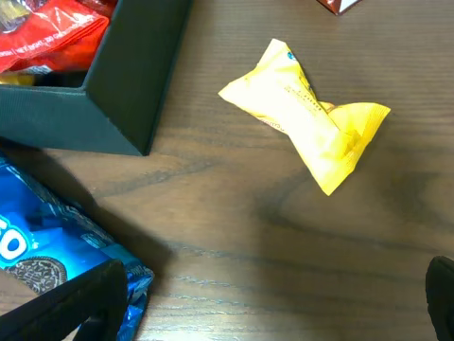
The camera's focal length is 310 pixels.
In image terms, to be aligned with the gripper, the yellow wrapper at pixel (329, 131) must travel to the left.
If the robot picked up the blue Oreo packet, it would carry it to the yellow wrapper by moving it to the right in the frame.
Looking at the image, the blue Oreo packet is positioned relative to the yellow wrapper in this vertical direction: down.
